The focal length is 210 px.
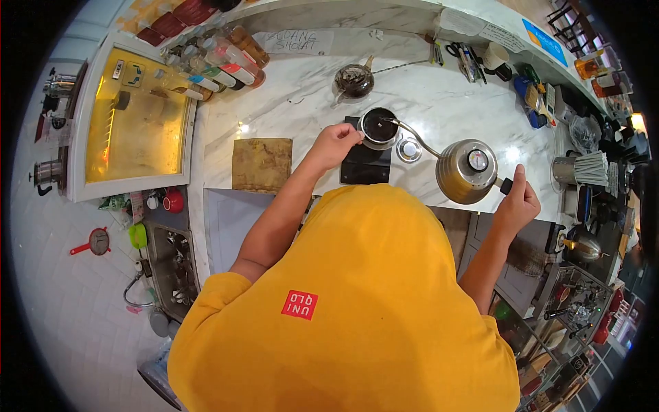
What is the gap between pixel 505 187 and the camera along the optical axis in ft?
0.830

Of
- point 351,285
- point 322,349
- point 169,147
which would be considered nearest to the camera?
point 322,349

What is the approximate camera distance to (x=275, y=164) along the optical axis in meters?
0.593

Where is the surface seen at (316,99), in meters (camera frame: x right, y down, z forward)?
(-0.049, -0.332, 0.547)

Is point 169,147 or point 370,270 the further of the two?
point 169,147

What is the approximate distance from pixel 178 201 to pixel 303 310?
29.85 inches

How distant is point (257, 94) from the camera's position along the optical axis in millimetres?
563

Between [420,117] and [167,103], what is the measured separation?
0.812 meters

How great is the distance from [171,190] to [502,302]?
5.426 feet

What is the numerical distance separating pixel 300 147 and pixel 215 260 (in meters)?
0.570

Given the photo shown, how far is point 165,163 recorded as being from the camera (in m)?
0.507

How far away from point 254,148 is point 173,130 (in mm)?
306

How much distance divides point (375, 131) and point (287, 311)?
365mm

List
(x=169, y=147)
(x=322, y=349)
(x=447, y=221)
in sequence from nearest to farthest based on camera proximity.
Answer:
(x=322, y=349)
(x=169, y=147)
(x=447, y=221)

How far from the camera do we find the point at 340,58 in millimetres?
510

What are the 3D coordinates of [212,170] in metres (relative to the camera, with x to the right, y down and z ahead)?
(-0.413, -0.149, 0.626)

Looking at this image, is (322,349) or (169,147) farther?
(169,147)

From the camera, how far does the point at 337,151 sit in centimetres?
37.4

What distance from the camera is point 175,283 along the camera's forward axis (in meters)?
0.915

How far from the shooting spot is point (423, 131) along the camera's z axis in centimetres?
51.6

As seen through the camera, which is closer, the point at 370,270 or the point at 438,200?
the point at 370,270

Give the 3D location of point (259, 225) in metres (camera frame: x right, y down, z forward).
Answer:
(-0.137, 0.022, 0.377)

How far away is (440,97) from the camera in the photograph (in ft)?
1.609
